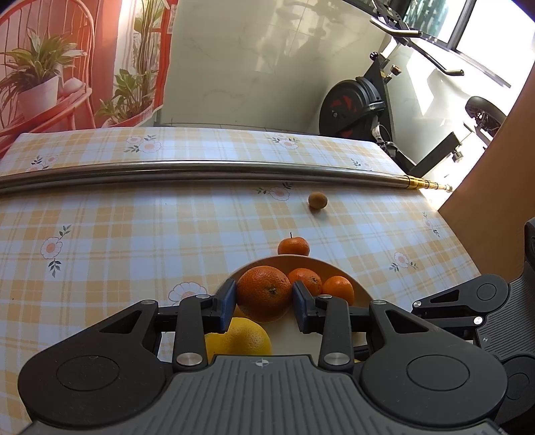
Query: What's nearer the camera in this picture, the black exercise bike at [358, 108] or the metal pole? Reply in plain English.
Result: The metal pole, I think.
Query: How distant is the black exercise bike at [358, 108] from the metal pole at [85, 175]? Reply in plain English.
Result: I get 49.4 inches.
